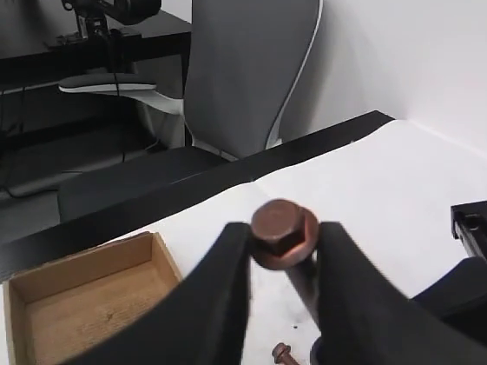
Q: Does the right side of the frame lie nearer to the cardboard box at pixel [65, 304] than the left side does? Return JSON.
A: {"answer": "no"}
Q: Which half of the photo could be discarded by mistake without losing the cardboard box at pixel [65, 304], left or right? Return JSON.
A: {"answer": "right"}
